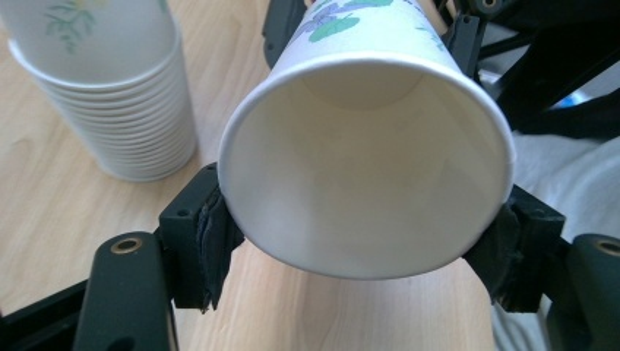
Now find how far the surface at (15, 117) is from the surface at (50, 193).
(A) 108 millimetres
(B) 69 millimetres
(B) 69 millimetres
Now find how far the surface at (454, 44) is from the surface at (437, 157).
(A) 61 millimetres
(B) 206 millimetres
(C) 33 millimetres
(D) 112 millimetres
(A) 61 millimetres
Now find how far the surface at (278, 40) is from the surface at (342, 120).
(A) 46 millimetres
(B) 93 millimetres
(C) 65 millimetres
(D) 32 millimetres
(A) 46 millimetres
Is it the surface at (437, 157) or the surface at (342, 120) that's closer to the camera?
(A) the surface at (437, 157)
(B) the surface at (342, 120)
(A) the surface at (437, 157)
